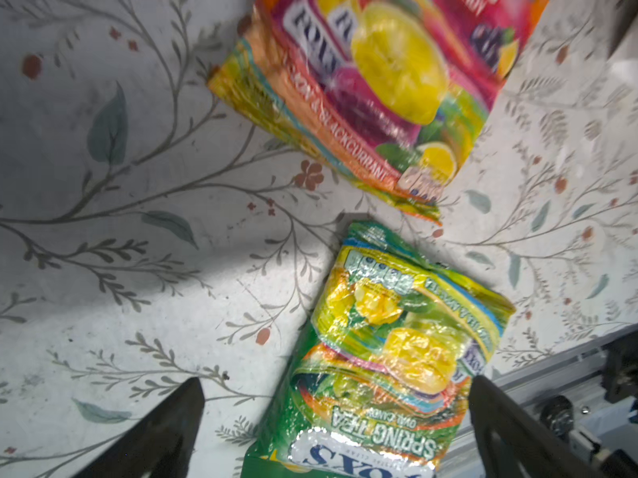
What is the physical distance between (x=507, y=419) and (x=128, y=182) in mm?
166

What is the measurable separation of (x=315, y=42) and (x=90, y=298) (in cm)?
15.0

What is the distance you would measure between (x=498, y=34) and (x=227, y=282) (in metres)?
0.173

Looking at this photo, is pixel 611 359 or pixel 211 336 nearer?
pixel 211 336

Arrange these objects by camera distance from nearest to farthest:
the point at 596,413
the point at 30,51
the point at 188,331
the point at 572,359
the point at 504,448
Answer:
the point at 504,448 < the point at 30,51 < the point at 188,331 < the point at 572,359 < the point at 596,413

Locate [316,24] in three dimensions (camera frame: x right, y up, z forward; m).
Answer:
(-0.001, 0.077, 0.103)

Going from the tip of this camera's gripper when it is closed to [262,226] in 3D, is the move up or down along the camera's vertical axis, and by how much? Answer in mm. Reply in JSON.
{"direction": "up", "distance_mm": 57}

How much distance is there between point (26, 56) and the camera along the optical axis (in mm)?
110

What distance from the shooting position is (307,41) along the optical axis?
104mm

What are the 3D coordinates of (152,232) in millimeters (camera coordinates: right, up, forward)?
(-80, 3, 135)

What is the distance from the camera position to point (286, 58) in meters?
0.105

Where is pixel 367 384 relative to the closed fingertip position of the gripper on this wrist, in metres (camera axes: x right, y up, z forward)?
(0.024, -0.029, 0.061)

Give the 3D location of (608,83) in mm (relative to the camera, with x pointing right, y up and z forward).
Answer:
(203, 102, 175)

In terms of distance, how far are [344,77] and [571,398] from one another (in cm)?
35.6

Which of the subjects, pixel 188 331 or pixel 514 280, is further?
pixel 514 280

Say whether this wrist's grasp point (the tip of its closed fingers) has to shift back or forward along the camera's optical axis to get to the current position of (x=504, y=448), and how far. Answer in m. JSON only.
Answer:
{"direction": "back", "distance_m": 0.019}

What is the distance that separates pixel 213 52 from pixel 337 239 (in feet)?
0.340

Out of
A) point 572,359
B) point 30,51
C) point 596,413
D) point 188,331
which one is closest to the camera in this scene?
point 30,51

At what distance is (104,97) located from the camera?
0.118 m

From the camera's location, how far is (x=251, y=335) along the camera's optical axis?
0.527ft

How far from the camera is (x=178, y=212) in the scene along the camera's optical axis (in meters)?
0.135

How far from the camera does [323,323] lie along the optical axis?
154mm

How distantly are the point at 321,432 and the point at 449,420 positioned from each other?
3.25 inches

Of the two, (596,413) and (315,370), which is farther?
(596,413)

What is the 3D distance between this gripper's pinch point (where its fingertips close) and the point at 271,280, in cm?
7.5

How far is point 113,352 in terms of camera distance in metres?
0.145

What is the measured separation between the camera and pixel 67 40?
11.1cm
